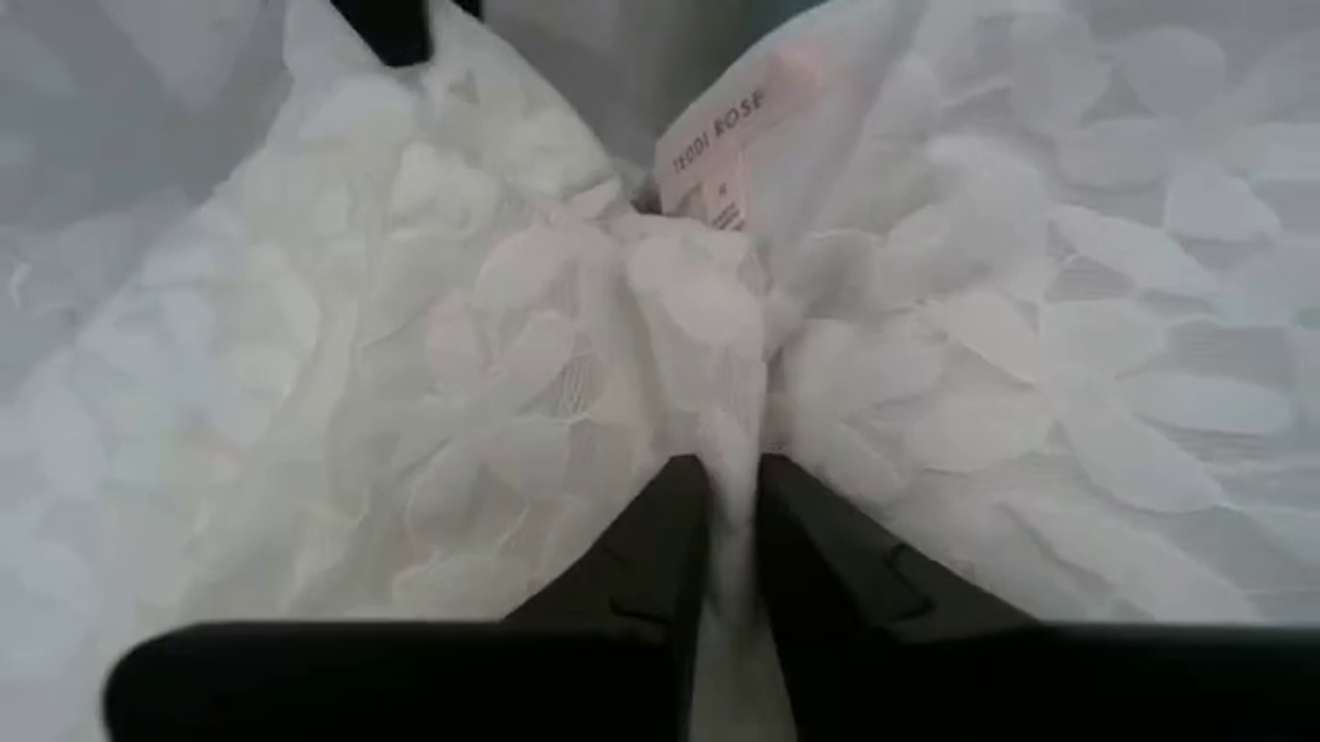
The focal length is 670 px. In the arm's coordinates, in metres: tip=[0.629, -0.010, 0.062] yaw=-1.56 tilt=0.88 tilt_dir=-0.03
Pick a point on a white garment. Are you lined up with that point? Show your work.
White garment: at (722, 423)
Spot straight below the gripper: (730, 485)
Error right in the image ≈ -0.001 m
Error up in the image ≈ 0.009 m
Image right, in the arm's axes = (cos(yaw), sin(yaw)) = (cos(-1.56), sin(-1.56)) = (0.011, -1.000)
Image up, in the arm's axes = (-sin(yaw), cos(yaw)) = (1.000, 0.011)
Move = error right * image right + error up * image up = -0.001 * (0.011, -1.000) + 0.009 * (1.000, 0.011) = (0.009, 0.001) m
New position = tip + move = (0.629, -0.010) + (0.009, 0.001) = (0.638, -0.009) m
Length of the move = sqrt(0.009^2 + 0.001^2) = 0.009 m
Lined up (within 0.02 m)? 0.009 < 0.02, so yes
